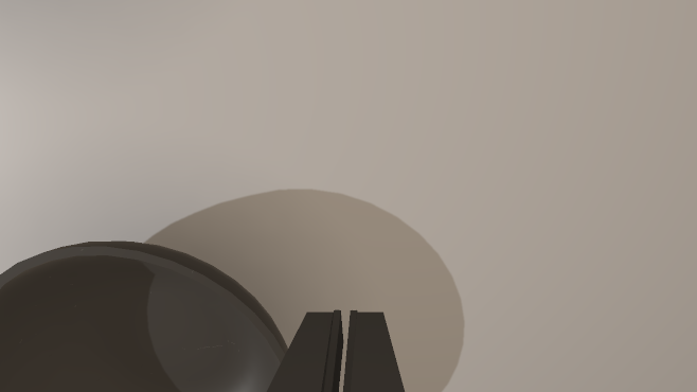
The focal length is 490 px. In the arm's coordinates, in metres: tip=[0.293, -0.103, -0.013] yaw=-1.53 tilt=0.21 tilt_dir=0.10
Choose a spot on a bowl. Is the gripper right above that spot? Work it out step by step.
Bowl: pixel (132, 367)
Spot straight below the gripper: (364, 213)
Error right in the picture ≈ -0.098 m
Error up in the picture ≈ -0.067 m
Picture right, in the arm's axes = (cos(yaw), sin(yaw)) = (cos(-1.53), sin(-1.53)) = (0.041, -0.999)
Picture up, in the arm's axes = (-sin(yaw), cos(yaw)) = (0.999, 0.041)
Move = error right · picture right + error up · picture up = -0.098 · (0.041, -0.999) + (-0.067) · (0.999, 0.041) = (-0.071, 0.095) m
Goal = tip + move = (0.293, -0.103) + (-0.071, 0.095) = (0.222, -0.008) m
Distance to move = √((-0.071)² + 0.095²) = 0.119 m
Lined up (within 0.02 m)? 0.119 ≥ 0.02, so no
